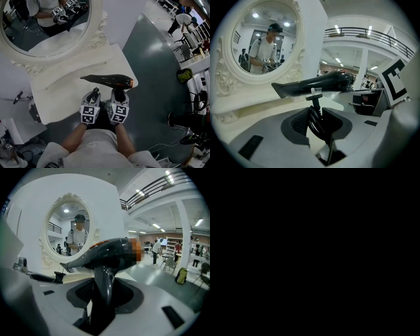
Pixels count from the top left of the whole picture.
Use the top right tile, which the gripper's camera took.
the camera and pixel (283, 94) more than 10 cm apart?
yes
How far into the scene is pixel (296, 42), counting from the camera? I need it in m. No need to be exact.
0.30 m
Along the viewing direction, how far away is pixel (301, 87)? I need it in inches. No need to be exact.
5 in
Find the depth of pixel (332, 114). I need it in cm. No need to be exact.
7 cm
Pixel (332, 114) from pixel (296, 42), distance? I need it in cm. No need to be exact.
46 cm
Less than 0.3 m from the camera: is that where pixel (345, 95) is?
yes
